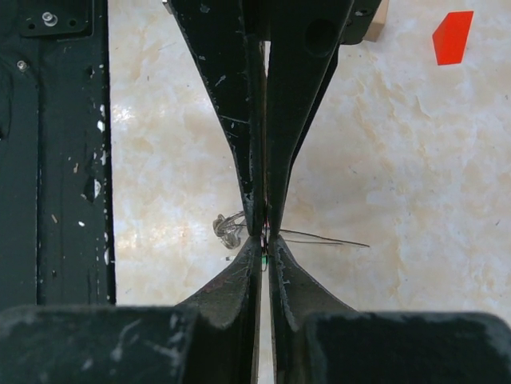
Input: Checking alignment with the red block: does the arm go left or right?
Output: right
Input: how far do the fingers have to go forward to get to the red block
Use centimeters.
Output: 25 centimetres
